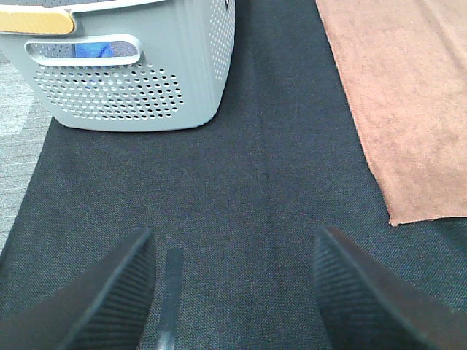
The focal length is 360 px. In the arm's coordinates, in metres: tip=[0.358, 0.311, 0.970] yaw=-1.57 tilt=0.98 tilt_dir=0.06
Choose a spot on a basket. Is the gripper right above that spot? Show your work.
Basket: at (138, 73)
Spot straight below the gripper: below the picture
Gap right in the picture: about -0.108 m
Gap up in the picture: about 0.248 m
Picture right, in the arm's axes = (cos(yaw), sin(yaw)) = (cos(-1.57), sin(-1.57)) = (0.001, -1.000)
Picture up, in the arm's axes = (-sin(yaw), cos(yaw)) = (1.000, 0.001)
Move = gap right * picture right + gap up * picture up = -0.108 * (0.001, -1.000) + 0.248 * (1.000, 0.001) = (0.248, 0.108) m
New position = tip + move = (0.358, 0.311) + (0.248, 0.108) = (0.606, 0.419) m
Distance to move = sqrt(0.248^2 + 0.108^2) = 0.270 m
Lined up (within 0.02 m)? 0.270 >= 0.02, so no
